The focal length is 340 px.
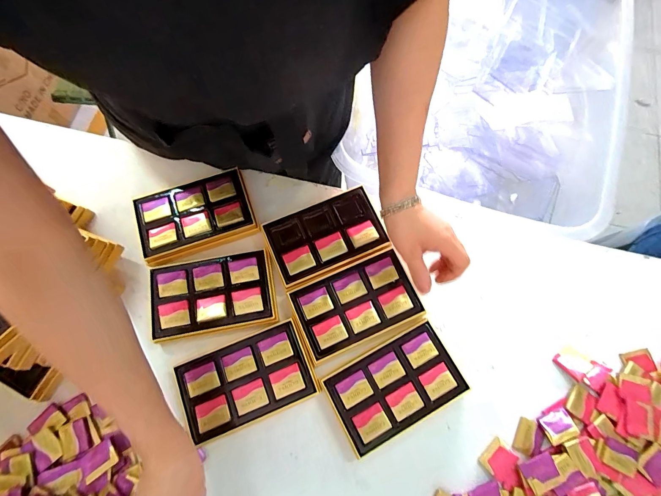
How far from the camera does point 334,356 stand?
1.439ft

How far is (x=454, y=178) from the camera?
96.9 centimetres

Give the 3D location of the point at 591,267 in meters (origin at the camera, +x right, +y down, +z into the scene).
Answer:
(0.389, 0.029, 0.502)

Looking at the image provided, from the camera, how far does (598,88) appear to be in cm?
72.9

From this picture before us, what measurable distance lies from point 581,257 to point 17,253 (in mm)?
658

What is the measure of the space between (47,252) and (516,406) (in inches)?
21.38

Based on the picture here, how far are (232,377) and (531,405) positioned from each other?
398mm

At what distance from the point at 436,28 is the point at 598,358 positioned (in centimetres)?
47.4

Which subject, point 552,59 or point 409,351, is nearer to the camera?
point 409,351

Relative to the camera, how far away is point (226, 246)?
0.504 m

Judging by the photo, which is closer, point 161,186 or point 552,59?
point 161,186

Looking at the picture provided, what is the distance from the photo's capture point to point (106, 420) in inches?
17.34

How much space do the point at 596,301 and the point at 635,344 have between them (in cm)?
7.4

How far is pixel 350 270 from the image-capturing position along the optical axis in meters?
0.473

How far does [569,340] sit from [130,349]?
543mm

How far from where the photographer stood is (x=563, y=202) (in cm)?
81.2

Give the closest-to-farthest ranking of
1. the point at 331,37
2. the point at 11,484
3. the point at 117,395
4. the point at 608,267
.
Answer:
1. the point at 331,37
2. the point at 117,395
3. the point at 11,484
4. the point at 608,267

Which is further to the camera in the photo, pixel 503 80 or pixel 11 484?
pixel 503 80

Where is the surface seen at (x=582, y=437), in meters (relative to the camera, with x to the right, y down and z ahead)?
(0.321, 0.241, 0.429)

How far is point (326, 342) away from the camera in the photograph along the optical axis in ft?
1.456

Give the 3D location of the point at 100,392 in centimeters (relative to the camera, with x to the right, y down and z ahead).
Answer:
(-19.9, 12.5, 29.2)

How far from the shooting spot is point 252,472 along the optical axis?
0.419m

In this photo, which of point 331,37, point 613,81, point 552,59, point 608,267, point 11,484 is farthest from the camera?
point 552,59
